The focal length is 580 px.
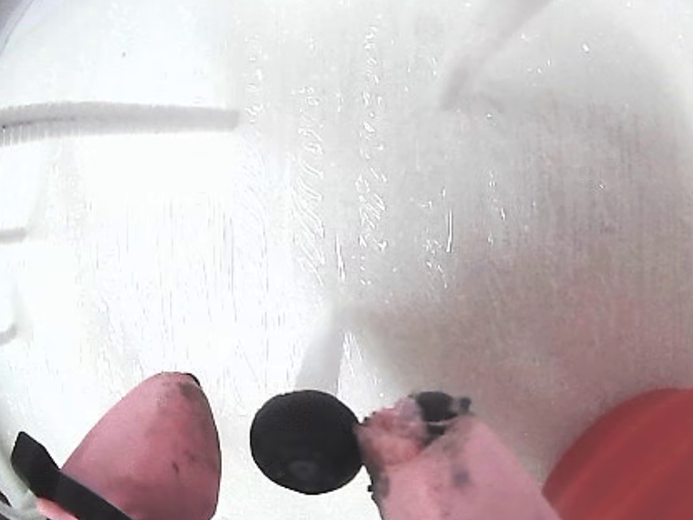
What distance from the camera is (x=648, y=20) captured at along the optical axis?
14.5 centimetres

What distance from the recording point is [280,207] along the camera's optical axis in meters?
0.14

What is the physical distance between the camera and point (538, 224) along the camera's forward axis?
0.479ft

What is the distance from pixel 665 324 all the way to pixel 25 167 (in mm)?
164

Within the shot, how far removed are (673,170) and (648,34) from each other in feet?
0.11

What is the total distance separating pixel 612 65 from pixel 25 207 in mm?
149

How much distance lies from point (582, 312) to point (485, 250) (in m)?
0.03

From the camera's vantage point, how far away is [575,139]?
146 millimetres

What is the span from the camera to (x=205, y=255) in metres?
0.14

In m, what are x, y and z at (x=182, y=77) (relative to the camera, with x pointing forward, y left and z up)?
(0.144, 0.041, 0.045)

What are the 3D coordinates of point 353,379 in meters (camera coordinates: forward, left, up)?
(0.147, -0.002, -0.031)

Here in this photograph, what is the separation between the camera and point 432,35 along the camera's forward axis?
0.473 feet

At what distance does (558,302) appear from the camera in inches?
5.79

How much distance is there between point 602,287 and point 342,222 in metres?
0.07

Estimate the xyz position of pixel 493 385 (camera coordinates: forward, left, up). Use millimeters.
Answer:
(148, -37, -32)

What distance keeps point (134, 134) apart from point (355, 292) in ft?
0.22

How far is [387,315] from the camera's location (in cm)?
14.7

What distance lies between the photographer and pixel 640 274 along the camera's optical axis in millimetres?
147
